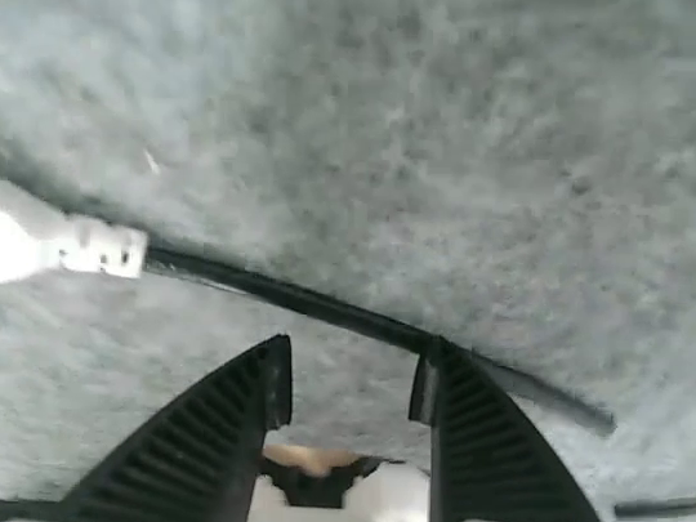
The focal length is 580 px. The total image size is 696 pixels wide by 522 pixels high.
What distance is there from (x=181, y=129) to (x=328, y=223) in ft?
0.10

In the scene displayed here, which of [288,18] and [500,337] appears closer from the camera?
[288,18]

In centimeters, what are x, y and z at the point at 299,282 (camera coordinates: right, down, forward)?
(-1.0, 0.5, 11.9)

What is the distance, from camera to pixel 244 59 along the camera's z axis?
0.278 feet

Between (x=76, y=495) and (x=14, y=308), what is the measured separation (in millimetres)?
64

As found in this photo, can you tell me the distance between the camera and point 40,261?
0.347 ft

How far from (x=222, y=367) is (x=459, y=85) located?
0.07 meters

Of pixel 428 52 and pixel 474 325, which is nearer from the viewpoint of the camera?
pixel 428 52

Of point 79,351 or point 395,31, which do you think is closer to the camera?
point 395,31

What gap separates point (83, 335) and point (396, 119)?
0.301ft

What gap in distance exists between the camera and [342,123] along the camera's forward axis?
0.09 meters

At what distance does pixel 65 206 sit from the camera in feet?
0.35

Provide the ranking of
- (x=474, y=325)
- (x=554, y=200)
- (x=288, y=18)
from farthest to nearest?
(x=474, y=325)
(x=554, y=200)
(x=288, y=18)

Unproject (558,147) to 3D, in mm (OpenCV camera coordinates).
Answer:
(34, -18, 94)

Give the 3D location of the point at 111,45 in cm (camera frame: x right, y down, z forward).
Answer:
(-3.4, -3.1, 8.4)

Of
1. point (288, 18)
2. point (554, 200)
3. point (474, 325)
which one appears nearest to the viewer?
point (288, 18)

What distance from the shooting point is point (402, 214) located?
10.5cm

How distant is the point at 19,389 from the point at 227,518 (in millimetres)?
99

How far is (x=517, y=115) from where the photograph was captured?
0.09m

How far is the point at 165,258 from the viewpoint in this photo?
11.3 cm

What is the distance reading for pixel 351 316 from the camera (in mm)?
123

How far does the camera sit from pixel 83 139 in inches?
3.76

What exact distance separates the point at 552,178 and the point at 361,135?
0.03 m
